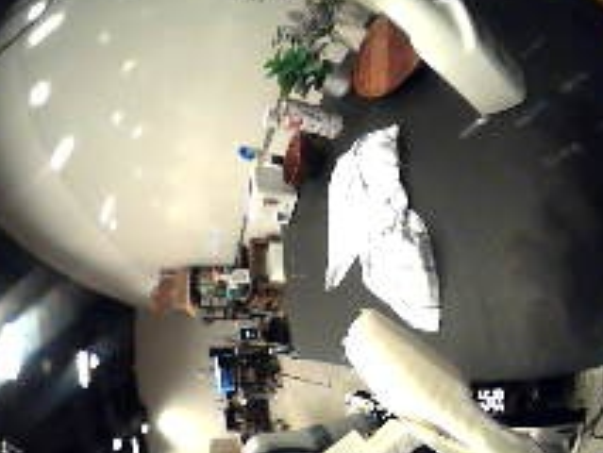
Which is closer: the spot at [125, 191], the spot at [332, 109]?
The spot at [332, 109].
How long would a straight line from the spot at [125, 191] to the spot at [332, 109] be?
About 53.8 inches.
Okay, the spot at [295, 80] versus the spot at [182, 267]: which one's closer to the camera?
The spot at [295, 80].
depth of the spot at [128, 253]
About 75.3 inches.
How far is it from the spot at [182, 267] over to the spot at [128, 253]?
About 25.9 inches.
